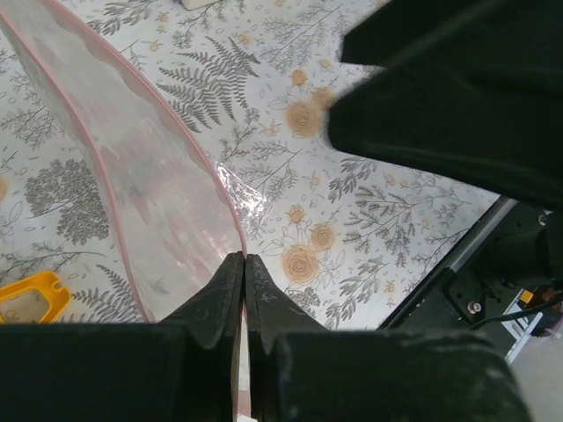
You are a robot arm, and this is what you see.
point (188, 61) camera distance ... 0.424 meters
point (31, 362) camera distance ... 0.030 meters
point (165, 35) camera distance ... 0.422 meters
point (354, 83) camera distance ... 0.494 meters
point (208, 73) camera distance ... 0.429 meters
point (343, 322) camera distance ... 0.410 meters
